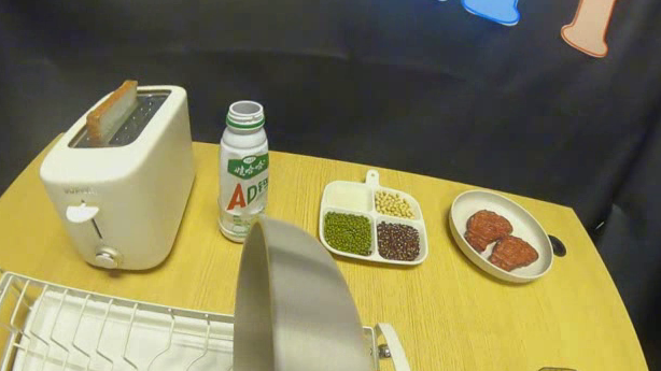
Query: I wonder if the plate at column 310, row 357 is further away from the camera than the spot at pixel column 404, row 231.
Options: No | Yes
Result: No
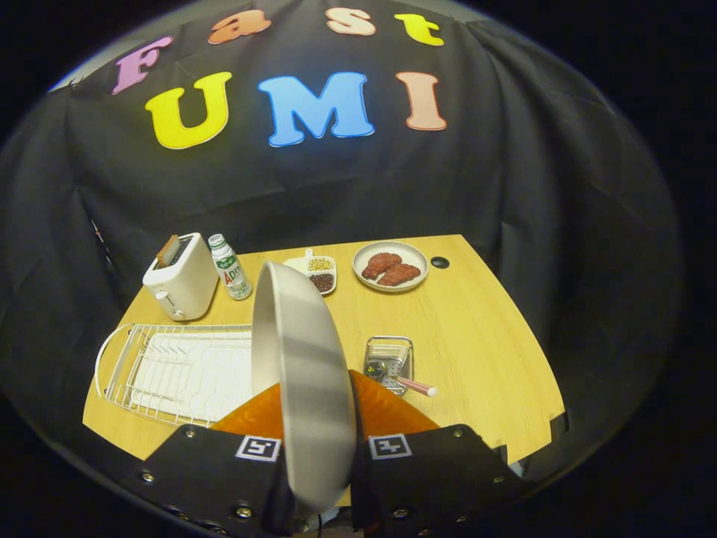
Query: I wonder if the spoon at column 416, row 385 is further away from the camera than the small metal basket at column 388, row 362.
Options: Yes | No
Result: No
